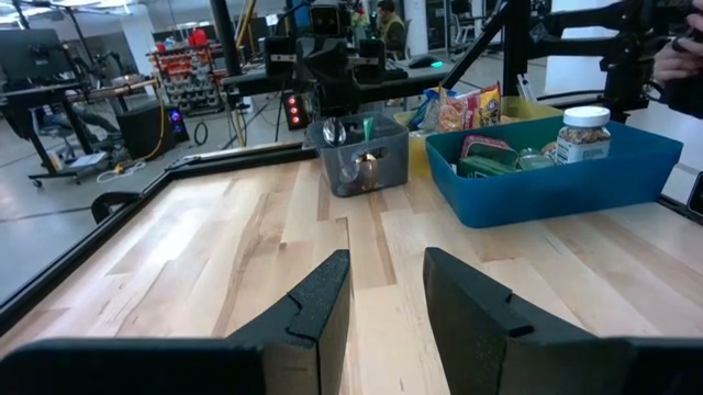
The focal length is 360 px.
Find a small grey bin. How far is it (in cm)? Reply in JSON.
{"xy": [357, 176], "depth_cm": 53.3}
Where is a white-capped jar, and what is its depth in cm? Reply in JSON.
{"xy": [584, 135], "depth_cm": 39.8}
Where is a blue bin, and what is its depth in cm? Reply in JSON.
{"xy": [621, 180], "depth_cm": 39.5}
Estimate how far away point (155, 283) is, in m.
0.409
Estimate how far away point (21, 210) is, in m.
3.288
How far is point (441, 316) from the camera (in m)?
0.089
